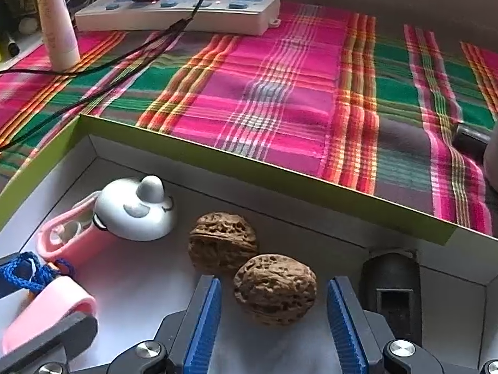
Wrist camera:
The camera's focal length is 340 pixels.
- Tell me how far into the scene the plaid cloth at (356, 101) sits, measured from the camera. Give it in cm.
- 23.4cm
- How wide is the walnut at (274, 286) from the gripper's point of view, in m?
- 0.029m
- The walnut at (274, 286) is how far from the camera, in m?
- 0.114m
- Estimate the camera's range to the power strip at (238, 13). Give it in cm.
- 29.1cm
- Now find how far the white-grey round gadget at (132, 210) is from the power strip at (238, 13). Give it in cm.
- 24.4cm
